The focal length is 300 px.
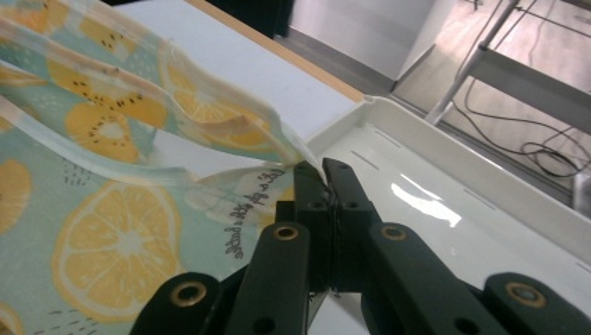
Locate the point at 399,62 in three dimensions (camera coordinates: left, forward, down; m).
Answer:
(-0.529, 1.530, -0.531)

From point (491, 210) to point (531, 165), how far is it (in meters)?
1.579

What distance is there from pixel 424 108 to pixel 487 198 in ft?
4.478

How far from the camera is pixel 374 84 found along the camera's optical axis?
162.1 centimetres

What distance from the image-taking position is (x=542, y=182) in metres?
1.464

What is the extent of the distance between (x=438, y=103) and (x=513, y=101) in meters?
0.803

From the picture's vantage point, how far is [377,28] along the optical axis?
148.3cm

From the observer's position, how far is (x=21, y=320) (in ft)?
0.555

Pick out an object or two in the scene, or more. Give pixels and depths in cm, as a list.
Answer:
- hem [279, 144]: 14.2 cm

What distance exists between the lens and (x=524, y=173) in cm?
146.5

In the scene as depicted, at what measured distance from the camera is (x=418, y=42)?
152.2 centimetres

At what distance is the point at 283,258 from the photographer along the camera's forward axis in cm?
6.2

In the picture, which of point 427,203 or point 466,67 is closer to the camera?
point 427,203

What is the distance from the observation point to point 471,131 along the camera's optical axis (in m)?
1.592

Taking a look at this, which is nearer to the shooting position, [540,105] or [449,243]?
[449,243]

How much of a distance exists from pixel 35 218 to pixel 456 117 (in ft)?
5.955

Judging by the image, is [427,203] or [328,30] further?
[328,30]

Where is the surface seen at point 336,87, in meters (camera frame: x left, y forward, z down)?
(-0.062, 0.452, -0.119)
